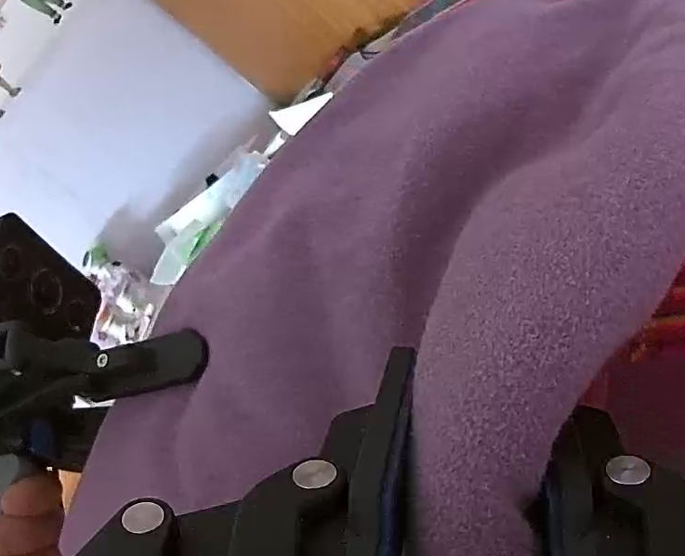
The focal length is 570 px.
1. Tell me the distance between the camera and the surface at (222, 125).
~161.3 centimetres
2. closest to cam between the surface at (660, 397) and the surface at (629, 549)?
The surface at (629, 549)
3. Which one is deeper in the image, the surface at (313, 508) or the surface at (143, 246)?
The surface at (143, 246)
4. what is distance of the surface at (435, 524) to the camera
~8.0 centimetres
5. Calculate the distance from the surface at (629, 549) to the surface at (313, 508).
~4.3 centimetres
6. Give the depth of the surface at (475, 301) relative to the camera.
~9.7 centimetres
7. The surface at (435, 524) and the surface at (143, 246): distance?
~155.3 centimetres
